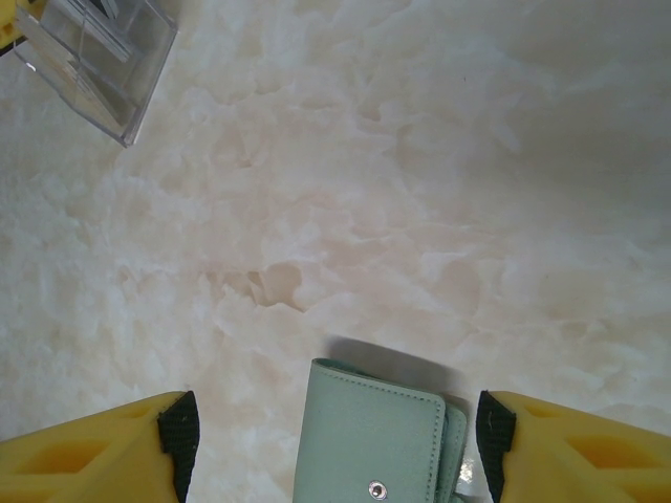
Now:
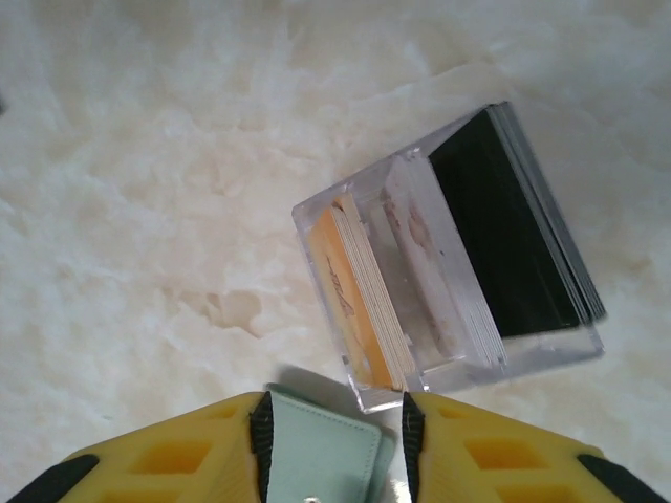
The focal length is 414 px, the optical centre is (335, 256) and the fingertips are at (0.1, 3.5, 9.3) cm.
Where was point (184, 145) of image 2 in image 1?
[208, 124]
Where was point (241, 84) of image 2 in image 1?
[253, 47]
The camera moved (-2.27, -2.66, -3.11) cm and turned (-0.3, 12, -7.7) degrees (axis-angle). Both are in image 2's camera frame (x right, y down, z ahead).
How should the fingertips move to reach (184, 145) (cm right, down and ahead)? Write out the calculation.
Match in image 1: (208, 124)
Lens distortion: small
With the camera's turn undone = (208, 124) rotated by (0.3, -12, 7.7) degrees = (127, 86)
Disparity in y = 86 - 145 = -59 px
Pixels from centre = 86 - 256 = -170 px
Depth = (focal length * move down - pixels from centre * move ahead) / disparity = (414 * (-2.66) - (-170) * (-3.11)) / (-59) = (-1101.24 - 528.7) / (-59) = -1629.94 / (-59) = 27.6 cm
Right of the camera: about -10.2 cm
Down from the camera: about -7.5 cm
From the fingertips = (right, down, depth) - fingertips = (-10.2, -7.5, 27.6) - (0.1, 3.5, 9.3) = (-10.3, -11.0, 18.3) cm
Would the fingertips close on that exact spot? no
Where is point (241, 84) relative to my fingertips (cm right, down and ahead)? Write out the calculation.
Match in image 1: (253, 47)
Lens distortion: small
With the camera's turn undone = (253, 47) rotated by (0.3, -12, 7.7) degrees = (189, 16)
Disparity in y = 16 - 84 = -68 px
Pixels from centre = 16 - 256 = -240 px
Depth = (focal length * move down - pixels from centre * move ahead) / disparity = (414 * (-2.66) - (-240) * (-3.11)) / (-68) = (-1101.24 - 746.4) / (-68) = -1847.64 / (-68) = 27.2 cm
Right of the camera = (x - centre x) * depth / focal length = (241 - 335) * 27.2 / 414 = -6.2 cm
Down from the camera = (y - centre y) * depth / focal length = (84 - 256) * 27.2 / 414 = -11.3 cm
From the fingertips = (right, down, depth) - fingertips = (-6.2, -11.3, 27.2) - (0.1, 3.5, 9.3) = (-6.3, -14.8, 17.9) cm
Would the fingertips close on that exact spot? no
